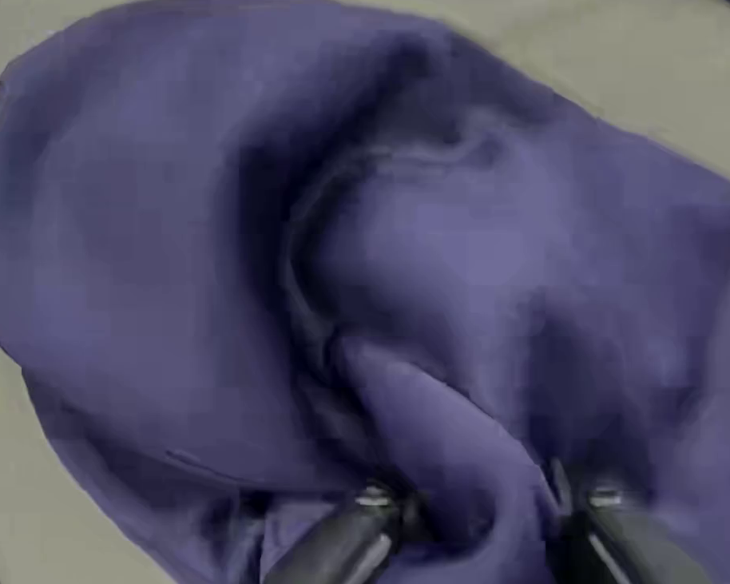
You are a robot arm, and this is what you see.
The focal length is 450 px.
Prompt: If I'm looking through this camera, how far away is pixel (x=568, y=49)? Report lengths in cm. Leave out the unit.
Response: 30.8

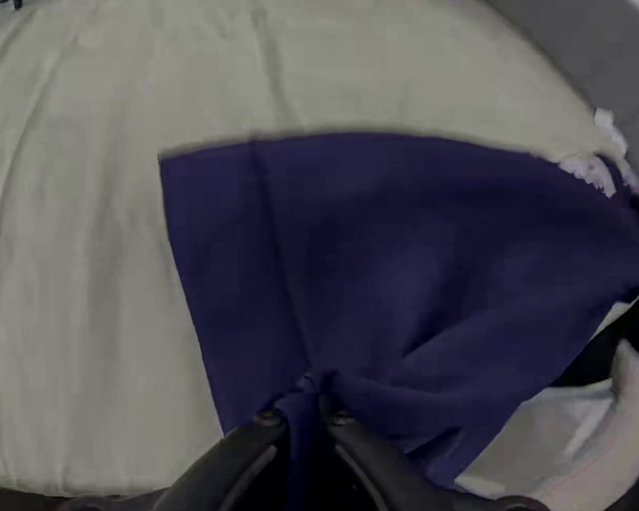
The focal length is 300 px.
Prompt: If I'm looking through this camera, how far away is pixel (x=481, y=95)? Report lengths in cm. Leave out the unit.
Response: 31.3

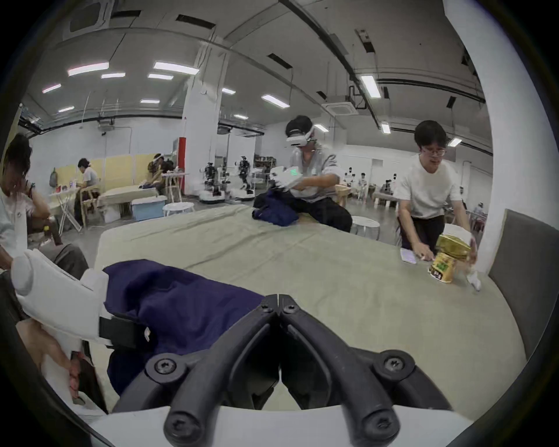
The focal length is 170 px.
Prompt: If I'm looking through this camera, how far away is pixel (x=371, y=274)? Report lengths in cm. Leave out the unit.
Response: 49.8

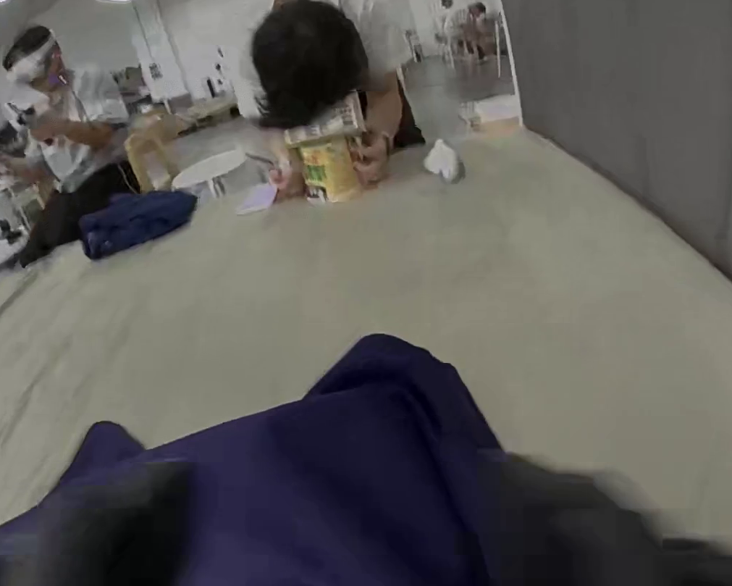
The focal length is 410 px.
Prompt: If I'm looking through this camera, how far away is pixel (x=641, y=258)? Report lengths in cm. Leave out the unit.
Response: 38.9

